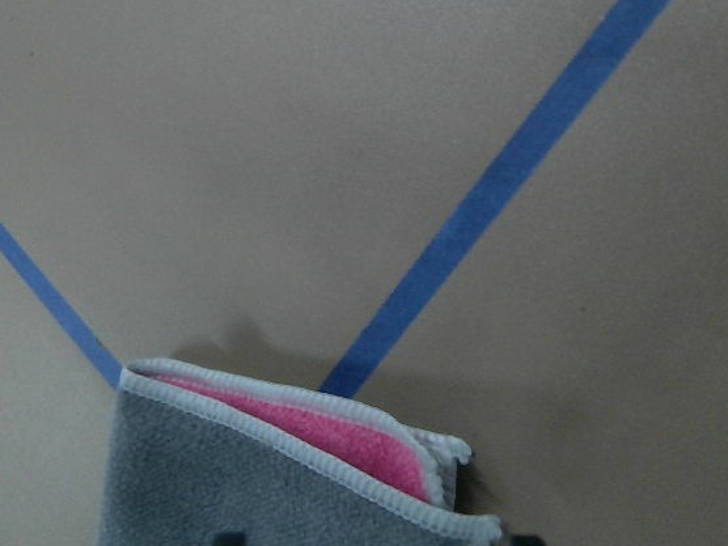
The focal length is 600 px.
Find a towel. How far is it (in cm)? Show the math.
Location: (224, 457)
Opposite edges: (110, 452), (470, 452)
Size in pixels = 470 - 110 = 360 px
Real size ≈ 11.4 cm
Depth = focal length × real size / size in pixels = 600 × 11.4 / 360 = 19.0 cm
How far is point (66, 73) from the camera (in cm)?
24.0
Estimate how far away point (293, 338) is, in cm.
19.4
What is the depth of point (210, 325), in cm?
21.0
